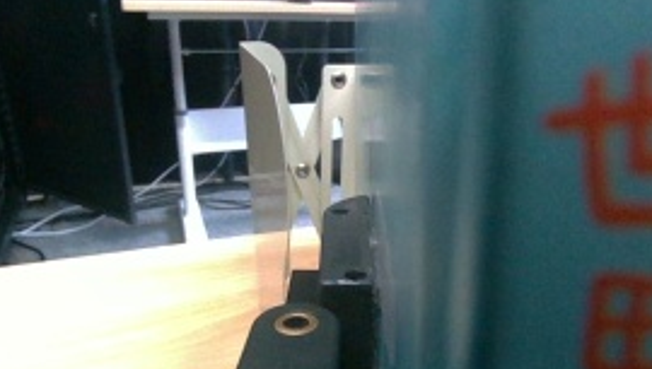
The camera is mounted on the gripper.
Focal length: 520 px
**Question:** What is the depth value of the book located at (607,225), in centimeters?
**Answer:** 3.9

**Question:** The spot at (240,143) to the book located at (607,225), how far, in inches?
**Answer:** 70.5

